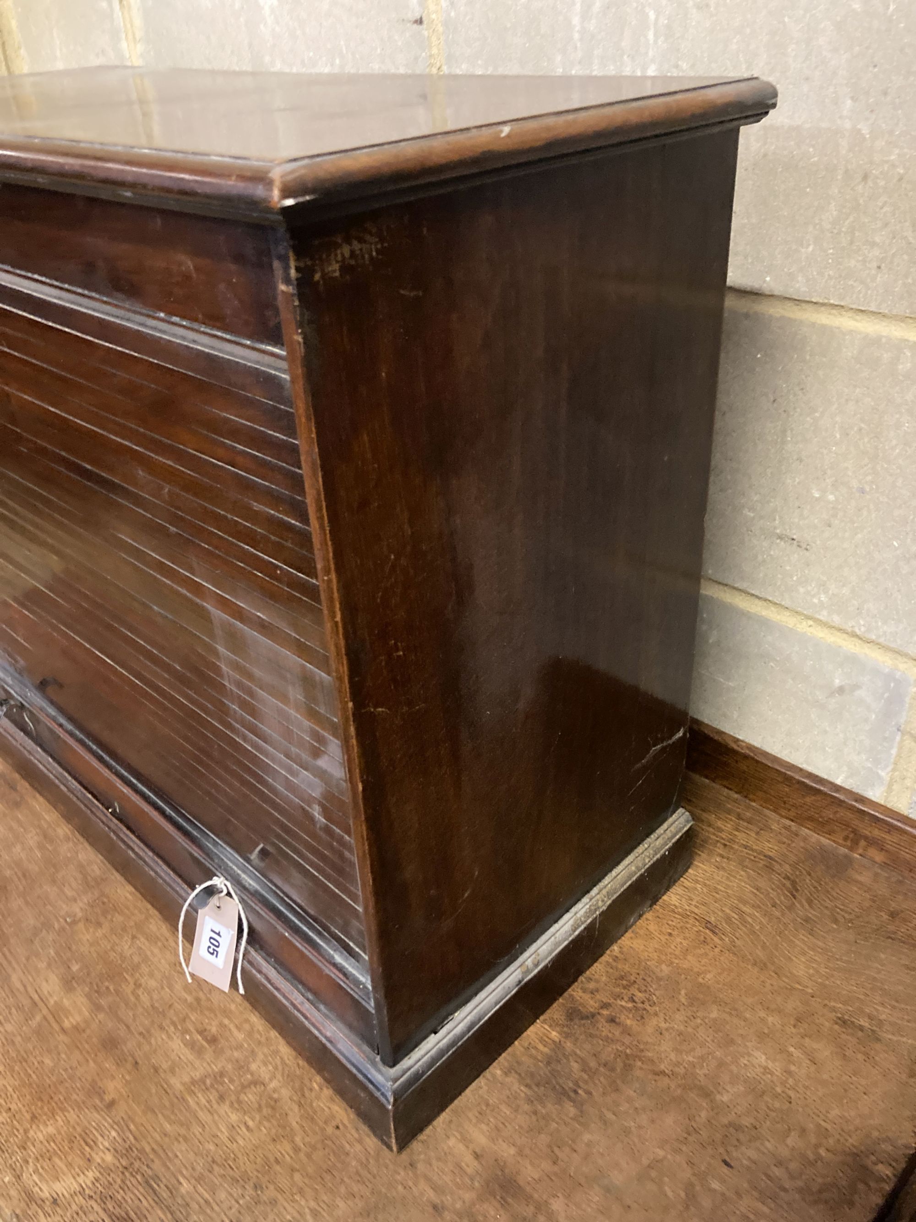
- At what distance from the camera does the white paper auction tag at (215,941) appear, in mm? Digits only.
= 690
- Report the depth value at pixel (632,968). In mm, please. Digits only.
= 715
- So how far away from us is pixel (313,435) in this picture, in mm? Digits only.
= 480
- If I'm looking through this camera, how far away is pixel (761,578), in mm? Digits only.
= 748
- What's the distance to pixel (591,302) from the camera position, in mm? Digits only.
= 551
